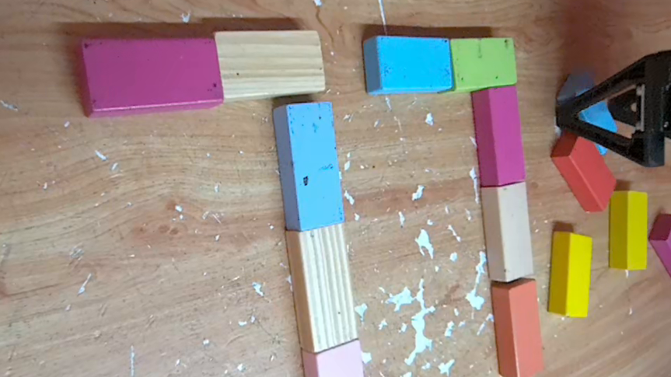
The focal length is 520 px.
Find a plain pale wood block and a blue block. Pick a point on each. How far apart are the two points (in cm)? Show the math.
Plain pale wood block: pixel (269, 62), depth ≈ 25.6 cm
Blue block: pixel (299, 120), depth ≈ 26.4 cm
Difference in the image plane ≈ 3.0 cm
Depth difference = 26.4 - 25.6 = 0.8 cm
Total distance = √(difference in the image plane² + depth difference²) = √(3.0² + 0.8²) = 3.1 cm
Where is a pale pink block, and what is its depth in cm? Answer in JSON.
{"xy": [336, 367], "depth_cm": 27.7}
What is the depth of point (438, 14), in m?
0.33
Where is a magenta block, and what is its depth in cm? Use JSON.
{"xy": [497, 104], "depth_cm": 34.1}
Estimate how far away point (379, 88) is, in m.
0.29
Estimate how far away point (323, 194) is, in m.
0.27
